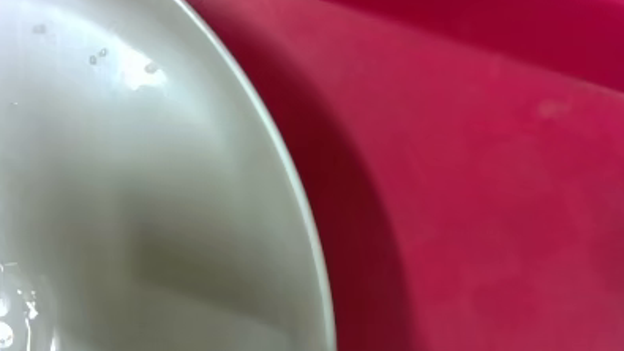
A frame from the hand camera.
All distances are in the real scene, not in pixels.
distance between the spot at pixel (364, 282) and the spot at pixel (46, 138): 3 in.
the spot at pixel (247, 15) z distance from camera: 4 in.
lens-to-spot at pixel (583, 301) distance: 4 in.
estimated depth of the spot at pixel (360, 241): 4 in.
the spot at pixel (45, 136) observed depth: 5 in.
